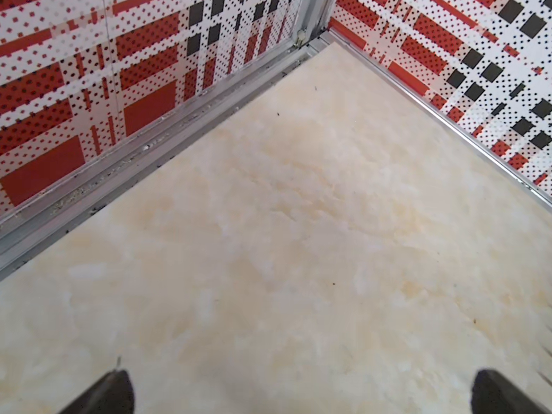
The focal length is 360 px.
**Question:** distance camera pixel (185, 201)
[1] 665 mm
[2] 323 mm
[3] 2825 mm
[4] 1371 mm
**Answer:** 2

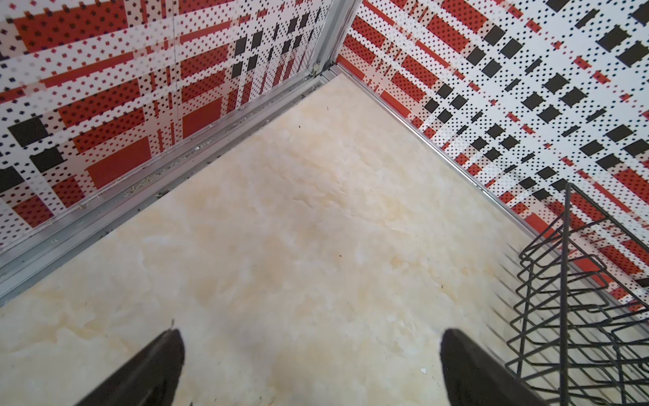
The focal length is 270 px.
**Question:** distance camera pixel (251, 355)
[1] 246 mm
[2] 466 mm
**Answer:** 1

